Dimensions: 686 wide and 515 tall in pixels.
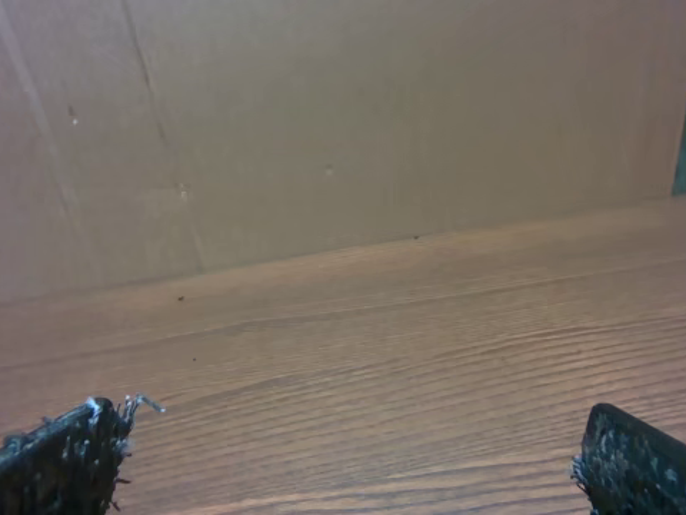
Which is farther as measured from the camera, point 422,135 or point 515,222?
point 515,222

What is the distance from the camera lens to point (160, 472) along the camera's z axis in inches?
13.42

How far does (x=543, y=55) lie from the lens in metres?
0.553

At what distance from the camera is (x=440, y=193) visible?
2.040 ft

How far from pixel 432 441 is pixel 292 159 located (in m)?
0.396

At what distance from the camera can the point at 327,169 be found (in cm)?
60.5

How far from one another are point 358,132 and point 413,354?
303mm

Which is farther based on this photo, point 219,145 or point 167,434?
point 219,145

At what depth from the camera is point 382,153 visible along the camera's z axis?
1.961 feet

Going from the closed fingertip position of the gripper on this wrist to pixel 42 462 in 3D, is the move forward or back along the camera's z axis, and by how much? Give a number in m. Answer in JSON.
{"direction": "back", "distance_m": 0.024}

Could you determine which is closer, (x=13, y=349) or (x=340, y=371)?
(x=340, y=371)

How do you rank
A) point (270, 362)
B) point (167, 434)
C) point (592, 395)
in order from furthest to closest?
point (270, 362) → point (167, 434) → point (592, 395)

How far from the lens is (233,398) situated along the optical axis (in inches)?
15.76

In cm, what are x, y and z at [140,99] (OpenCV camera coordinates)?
(-24.3, -19.0, 56.4)

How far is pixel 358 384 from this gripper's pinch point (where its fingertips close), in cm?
30.4

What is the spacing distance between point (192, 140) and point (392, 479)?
1.517ft

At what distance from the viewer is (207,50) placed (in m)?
0.544

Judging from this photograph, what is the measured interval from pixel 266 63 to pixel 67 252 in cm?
37.1

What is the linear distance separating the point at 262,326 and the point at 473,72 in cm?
39.4

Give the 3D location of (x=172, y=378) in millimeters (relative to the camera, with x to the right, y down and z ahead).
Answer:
(-160, 113, 441)

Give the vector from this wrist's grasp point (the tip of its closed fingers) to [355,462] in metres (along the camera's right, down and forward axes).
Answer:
(0.005, 0.106, 0.223)

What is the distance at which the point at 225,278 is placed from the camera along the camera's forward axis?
2.054 ft

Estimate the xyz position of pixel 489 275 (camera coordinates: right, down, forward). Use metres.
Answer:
(0.164, 0.020, 0.514)

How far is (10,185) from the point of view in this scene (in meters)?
0.601

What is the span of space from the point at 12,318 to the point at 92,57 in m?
0.350

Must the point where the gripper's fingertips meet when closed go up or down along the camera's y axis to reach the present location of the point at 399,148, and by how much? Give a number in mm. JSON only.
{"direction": "up", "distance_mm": 175}

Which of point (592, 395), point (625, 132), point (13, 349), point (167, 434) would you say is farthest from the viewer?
point (625, 132)
